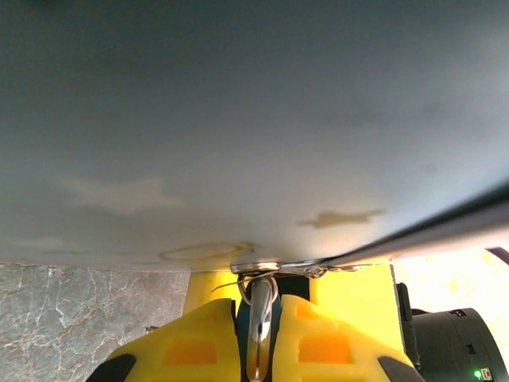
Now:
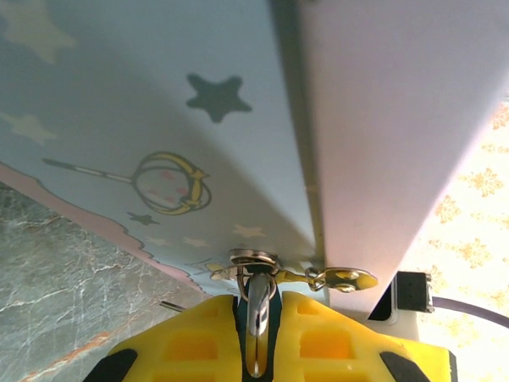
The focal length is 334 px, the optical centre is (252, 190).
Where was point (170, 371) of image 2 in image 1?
on the gripper
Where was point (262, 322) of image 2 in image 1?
moved
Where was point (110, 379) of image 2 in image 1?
on the gripper
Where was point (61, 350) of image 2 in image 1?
out of view
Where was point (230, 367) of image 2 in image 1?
on the gripper
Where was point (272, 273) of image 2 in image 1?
on the gripper
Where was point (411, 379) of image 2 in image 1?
on the gripper
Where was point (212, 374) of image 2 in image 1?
on the gripper
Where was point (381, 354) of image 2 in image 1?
on the gripper
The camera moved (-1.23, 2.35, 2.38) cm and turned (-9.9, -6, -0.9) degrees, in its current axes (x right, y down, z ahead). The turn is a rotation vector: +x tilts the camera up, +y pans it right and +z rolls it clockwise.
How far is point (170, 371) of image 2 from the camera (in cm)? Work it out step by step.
In image 1: it moves with the camera, so can't triangulate
Estimated depth ~ 5.8 cm
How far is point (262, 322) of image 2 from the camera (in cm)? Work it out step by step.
In image 1: it moved, so can't triangulate
Estimated depth ~ 6.9 cm
